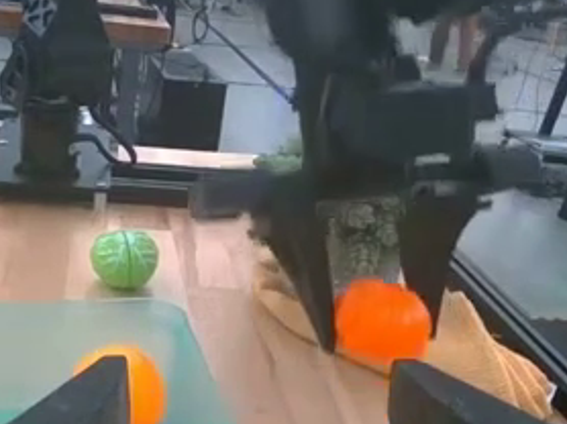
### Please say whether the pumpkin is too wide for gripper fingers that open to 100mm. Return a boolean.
False

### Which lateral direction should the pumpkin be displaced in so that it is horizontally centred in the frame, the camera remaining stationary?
left

